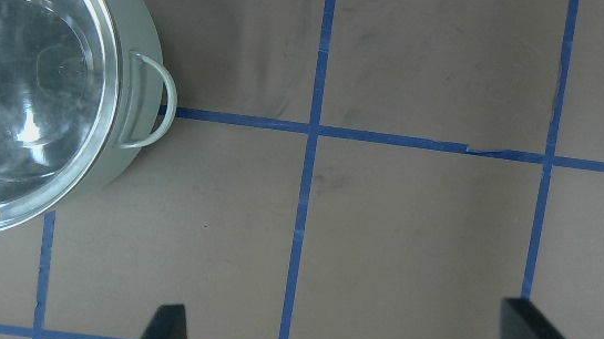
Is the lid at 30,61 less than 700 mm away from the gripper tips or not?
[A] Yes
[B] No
A

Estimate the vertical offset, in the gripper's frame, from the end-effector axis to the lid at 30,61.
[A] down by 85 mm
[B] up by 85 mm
B

